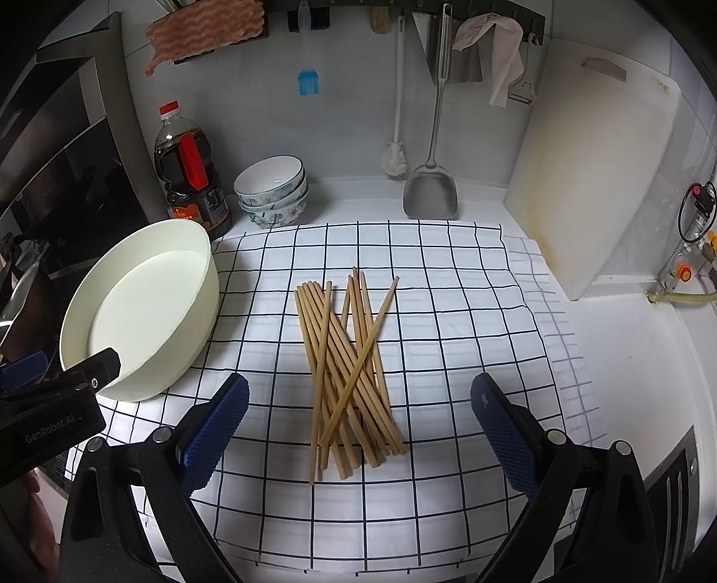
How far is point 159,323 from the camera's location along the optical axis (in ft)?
0.984

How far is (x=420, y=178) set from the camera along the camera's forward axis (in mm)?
401

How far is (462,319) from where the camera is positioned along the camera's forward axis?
330 mm

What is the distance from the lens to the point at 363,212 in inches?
18.86

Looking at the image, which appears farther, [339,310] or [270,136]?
[270,136]

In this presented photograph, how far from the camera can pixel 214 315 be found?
1.021 ft

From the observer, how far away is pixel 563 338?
30.7cm

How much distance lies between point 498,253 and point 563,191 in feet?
0.526

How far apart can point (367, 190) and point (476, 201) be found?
0.230 metres

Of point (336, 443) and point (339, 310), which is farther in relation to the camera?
point (339, 310)

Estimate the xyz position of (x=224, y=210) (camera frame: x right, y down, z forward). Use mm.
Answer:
(-241, -170, 428)

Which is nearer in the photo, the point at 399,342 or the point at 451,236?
the point at 399,342

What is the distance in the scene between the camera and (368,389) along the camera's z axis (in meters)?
0.264

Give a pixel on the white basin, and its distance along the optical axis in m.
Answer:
(188, 313), 0.242 m

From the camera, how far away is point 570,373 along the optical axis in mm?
274

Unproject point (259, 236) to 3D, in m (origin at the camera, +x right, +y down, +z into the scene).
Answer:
(-0.160, -0.111, 0.409)

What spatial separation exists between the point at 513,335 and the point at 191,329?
380mm

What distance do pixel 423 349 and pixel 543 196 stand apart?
1.157 ft
